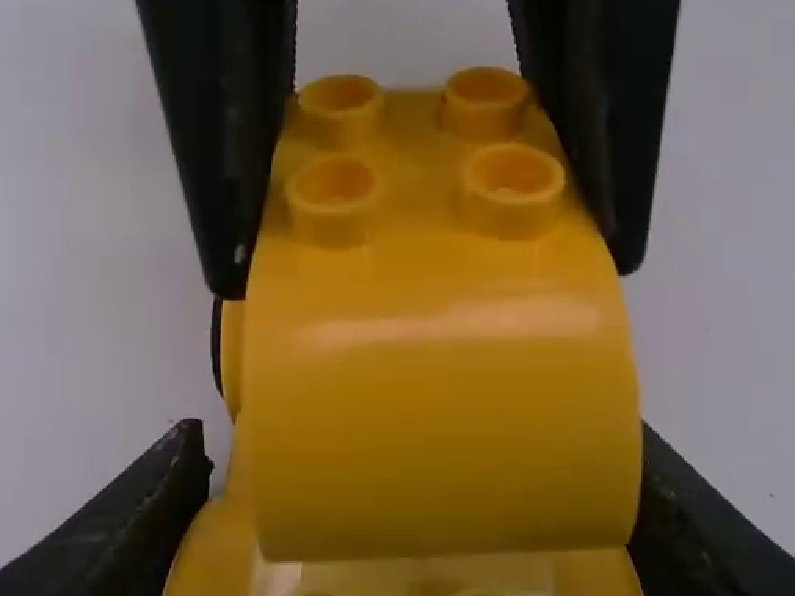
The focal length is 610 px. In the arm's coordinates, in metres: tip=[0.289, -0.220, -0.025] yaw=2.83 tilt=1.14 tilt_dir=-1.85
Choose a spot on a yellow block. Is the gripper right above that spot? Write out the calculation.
Yellow block: pixel (436, 375)
Where the gripper would land: (388, 458)
Error right in the image: about 0.008 m
Error up in the image: about -0.007 m, ignoring height (the point only appears above the landing spot because of the viewpoint)
Image right, in the arm's axes = (cos(yaw), sin(yaw)) = (cos(2.83), sin(2.83)) = (-0.952, 0.307)
Image up, in the arm's axes = (-sin(yaw), cos(yaw)) = (-0.307, -0.952)
Move = error right * image right + error up * image up = 0.008 * (-0.952, 0.307) + (-0.007) * (-0.307, -0.952) = (-0.005, 0.009) m
New position = tip + move = (0.289, -0.220) + (-0.005, 0.009) = (0.284, -0.211) m
Length of the move = sqrt((-0.005)^2 + 0.009^2) = 0.010 m
Lined up (within 0.02 m)? 0.010 < 0.02, so yes
